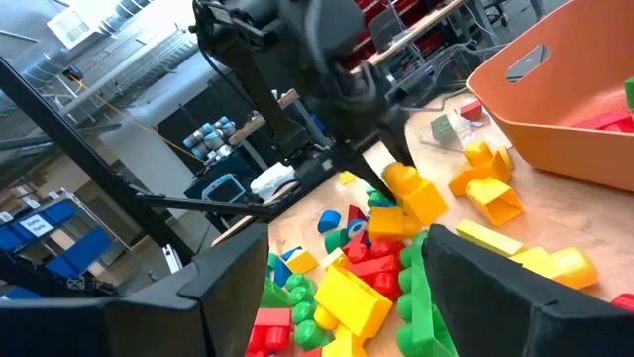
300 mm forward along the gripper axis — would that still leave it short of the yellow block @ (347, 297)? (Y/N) N
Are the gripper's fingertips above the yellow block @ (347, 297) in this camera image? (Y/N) Y
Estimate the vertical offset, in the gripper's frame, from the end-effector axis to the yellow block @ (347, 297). down by 158 mm
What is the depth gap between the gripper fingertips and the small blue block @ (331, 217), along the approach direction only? 397 mm
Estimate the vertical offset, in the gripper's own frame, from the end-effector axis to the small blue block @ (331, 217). down by 197 mm
